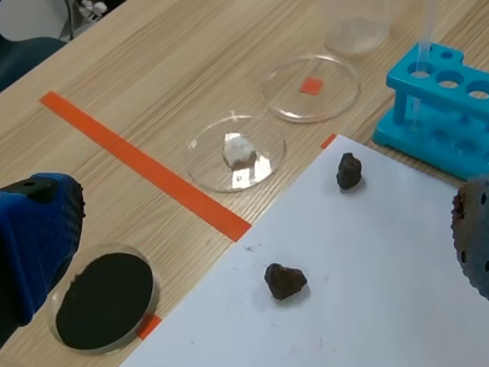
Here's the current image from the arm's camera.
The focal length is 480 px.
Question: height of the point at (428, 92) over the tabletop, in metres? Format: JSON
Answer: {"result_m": 0.072}

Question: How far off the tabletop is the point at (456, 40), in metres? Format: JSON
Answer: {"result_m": 0.000}

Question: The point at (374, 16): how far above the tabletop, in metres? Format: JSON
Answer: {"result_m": 0.038}

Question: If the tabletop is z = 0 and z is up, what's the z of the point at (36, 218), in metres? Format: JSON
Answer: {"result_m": 0.244}

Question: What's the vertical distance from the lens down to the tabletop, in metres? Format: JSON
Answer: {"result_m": 0.314}

